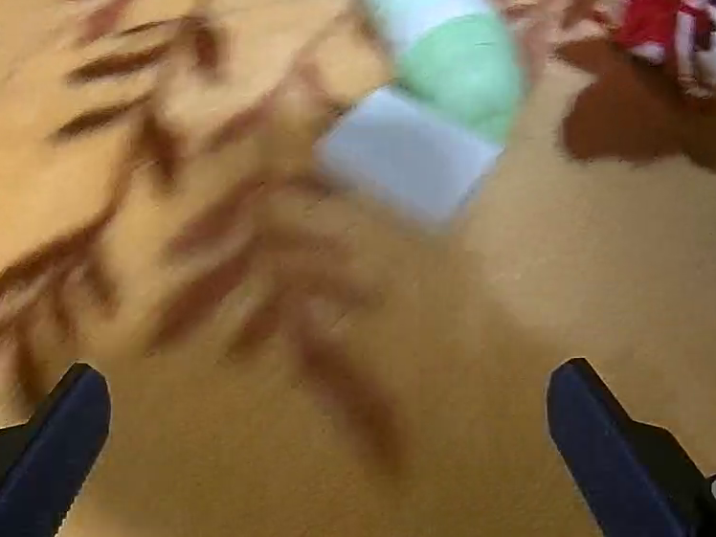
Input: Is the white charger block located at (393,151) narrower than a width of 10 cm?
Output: Yep.
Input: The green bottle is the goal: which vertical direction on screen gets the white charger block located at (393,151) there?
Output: up
